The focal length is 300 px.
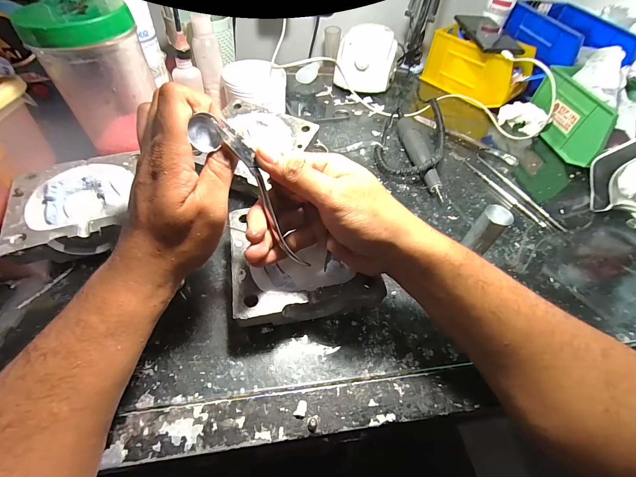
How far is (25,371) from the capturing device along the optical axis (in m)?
0.171

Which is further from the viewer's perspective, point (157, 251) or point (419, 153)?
point (419, 153)

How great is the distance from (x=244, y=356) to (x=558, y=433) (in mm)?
233

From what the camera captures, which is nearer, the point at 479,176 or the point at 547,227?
the point at 547,227

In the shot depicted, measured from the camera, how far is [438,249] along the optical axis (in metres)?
0.209

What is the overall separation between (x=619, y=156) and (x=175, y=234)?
47.6 cm

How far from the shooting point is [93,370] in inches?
7.11

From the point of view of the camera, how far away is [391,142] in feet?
1.546

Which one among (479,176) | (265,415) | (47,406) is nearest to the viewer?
(47,406)

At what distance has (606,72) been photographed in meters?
0.424

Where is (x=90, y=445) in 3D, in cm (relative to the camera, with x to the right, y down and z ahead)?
(-13.7, 12.5, 18.0)

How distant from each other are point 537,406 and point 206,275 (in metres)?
0.288

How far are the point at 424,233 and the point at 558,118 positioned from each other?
1.508ft

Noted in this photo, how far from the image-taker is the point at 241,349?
255mm

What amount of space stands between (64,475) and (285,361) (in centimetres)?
14.6

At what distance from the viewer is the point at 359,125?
493 millimetres

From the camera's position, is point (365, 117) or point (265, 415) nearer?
point (265, 415)

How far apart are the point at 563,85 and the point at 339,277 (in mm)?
514

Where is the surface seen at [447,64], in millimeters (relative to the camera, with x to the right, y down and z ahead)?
(245, -329, 566)

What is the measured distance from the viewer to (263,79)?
45.3cm

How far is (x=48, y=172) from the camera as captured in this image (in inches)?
12.12

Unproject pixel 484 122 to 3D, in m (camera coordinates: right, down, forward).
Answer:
(0.302, -0.210, 0.544)

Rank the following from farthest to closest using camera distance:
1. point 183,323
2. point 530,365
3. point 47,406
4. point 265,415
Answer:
1. point 183,323
2. point 265,415
3. point 530,365
4. point 47,406
